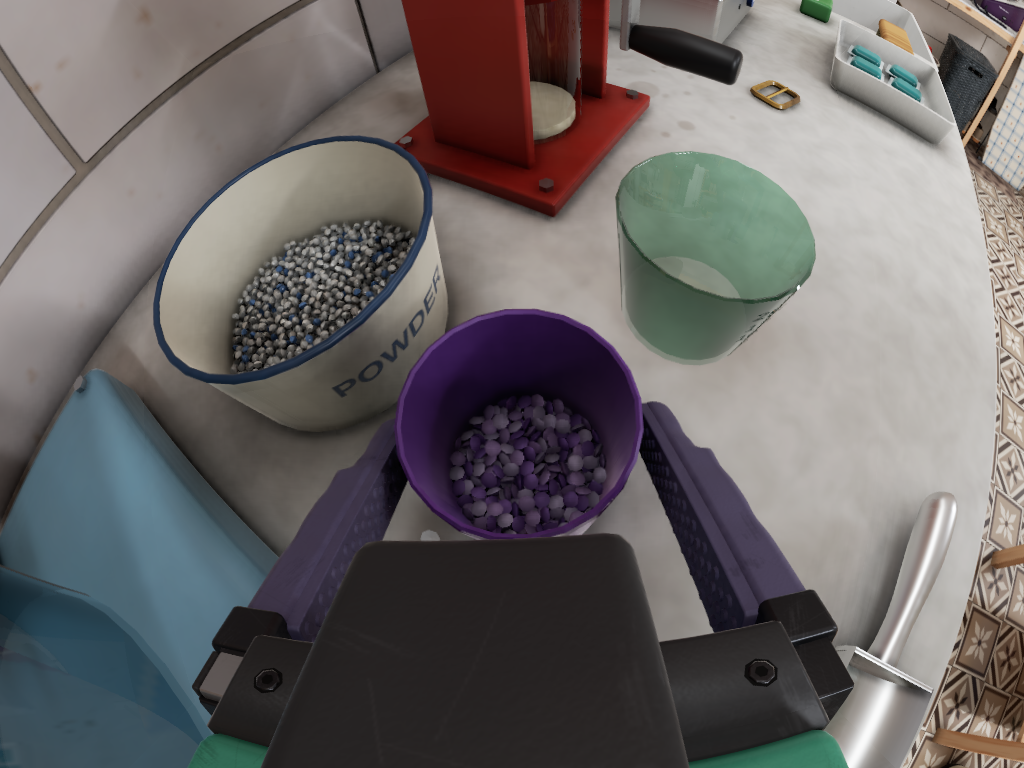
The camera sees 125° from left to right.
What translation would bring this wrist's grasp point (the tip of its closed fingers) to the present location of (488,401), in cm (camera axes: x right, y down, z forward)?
(-1.4, -1.0, 2.7)

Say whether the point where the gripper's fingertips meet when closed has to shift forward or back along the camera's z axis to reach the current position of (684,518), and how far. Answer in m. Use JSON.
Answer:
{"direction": "back", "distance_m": 0.060}

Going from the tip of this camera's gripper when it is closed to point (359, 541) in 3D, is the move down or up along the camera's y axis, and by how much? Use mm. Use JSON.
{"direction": "down", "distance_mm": 22}

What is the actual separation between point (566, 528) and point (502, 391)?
85mm

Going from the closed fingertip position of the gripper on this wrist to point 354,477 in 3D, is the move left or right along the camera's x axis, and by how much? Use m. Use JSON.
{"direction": "left", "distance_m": 0.049}

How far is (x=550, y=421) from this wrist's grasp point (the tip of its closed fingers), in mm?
27

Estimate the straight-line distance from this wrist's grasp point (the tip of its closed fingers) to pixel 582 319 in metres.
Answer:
0.096

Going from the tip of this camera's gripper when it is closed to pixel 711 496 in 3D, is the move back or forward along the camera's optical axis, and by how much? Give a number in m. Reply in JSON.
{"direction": "back", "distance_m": 0.065}

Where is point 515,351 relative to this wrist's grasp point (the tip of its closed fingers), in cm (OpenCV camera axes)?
(-0.3, -2.9, -0.1)

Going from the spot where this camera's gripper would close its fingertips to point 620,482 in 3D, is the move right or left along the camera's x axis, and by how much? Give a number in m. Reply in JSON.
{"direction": "right", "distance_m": 0.024}

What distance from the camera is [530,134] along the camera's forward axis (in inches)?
10.06

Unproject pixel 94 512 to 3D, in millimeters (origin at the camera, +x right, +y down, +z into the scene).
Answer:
(-208, 64, 162)

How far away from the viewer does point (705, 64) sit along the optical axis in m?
0.193

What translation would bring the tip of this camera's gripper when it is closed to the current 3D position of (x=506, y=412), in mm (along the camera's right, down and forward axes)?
(-7, -5, 29)

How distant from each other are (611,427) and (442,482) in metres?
0.065

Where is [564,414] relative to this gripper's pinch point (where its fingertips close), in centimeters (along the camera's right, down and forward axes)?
(1.7, -0.5, 2.6)

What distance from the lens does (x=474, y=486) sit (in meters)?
0.191

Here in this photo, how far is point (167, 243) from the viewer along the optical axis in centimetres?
29.8

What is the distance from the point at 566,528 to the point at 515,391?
86mm

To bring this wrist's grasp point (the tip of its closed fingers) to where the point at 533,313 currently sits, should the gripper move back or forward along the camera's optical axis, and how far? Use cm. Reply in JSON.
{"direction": "back", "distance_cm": 2.2}
